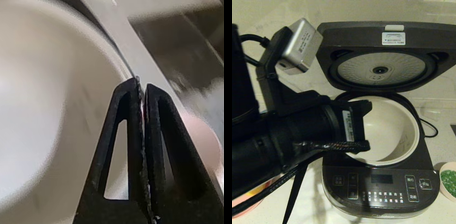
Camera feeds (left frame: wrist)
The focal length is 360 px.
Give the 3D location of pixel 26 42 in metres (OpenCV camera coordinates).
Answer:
(-0.098, -0.079, 0.404)

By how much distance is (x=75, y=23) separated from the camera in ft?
1.255

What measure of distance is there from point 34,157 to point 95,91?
0.359ft

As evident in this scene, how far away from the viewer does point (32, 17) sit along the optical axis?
37.7cm

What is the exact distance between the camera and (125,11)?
73.3cm

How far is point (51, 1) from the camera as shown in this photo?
0.376 meters

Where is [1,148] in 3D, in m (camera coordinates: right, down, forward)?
(-0.130, 0.043, 0.416)

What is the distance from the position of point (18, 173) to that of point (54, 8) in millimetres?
189

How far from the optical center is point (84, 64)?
40.6 centimetres

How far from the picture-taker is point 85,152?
1.323 ft

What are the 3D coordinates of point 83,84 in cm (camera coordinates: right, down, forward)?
(-3.5, -3.2, 42.1)

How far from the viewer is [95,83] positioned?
404 millimetres

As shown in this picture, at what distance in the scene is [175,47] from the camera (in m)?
1.024

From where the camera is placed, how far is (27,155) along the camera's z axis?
1.393 feet

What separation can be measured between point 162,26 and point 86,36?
0.493m
